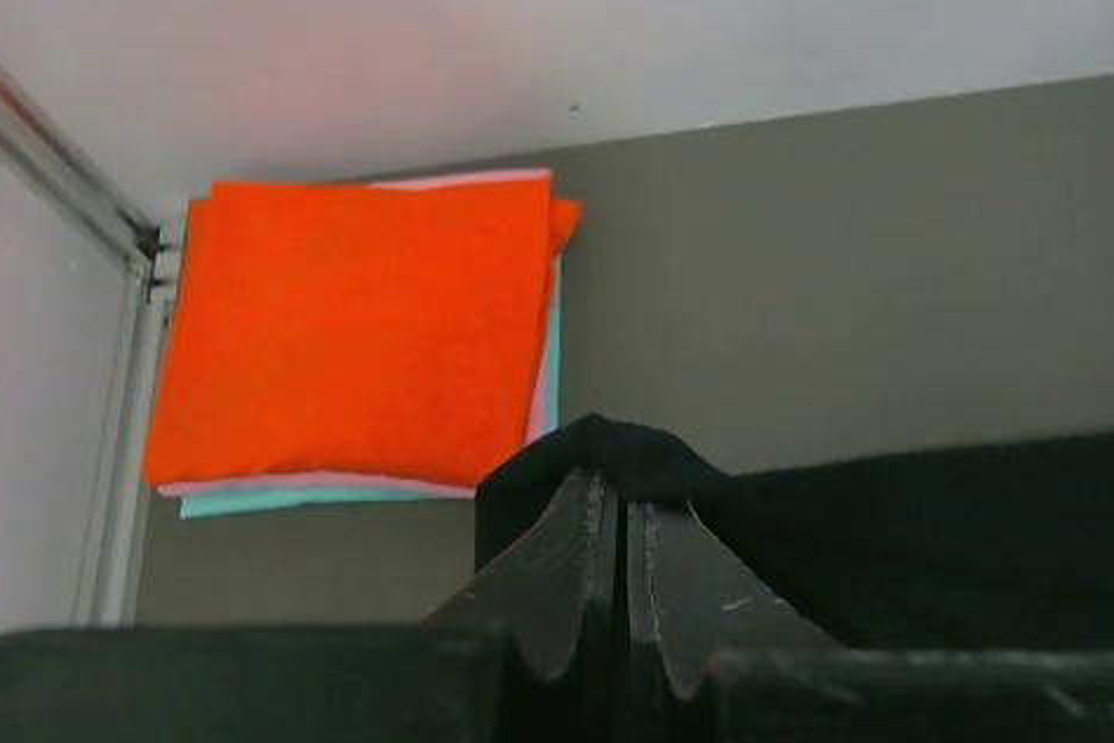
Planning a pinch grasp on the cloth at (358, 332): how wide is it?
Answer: about 23.2 cm
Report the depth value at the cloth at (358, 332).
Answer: about 54.6 cm
